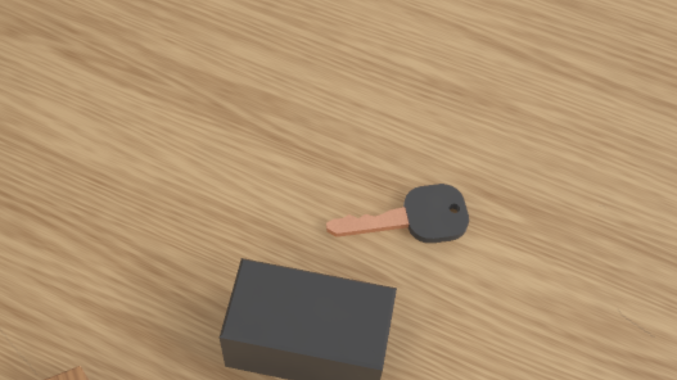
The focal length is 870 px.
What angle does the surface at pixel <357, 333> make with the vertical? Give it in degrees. 90
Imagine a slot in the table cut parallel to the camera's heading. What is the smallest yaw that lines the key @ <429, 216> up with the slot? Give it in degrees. 76
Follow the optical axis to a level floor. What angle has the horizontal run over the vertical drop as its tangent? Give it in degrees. 32
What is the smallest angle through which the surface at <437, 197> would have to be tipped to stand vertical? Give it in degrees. 90
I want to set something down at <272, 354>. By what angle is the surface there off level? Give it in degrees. 89
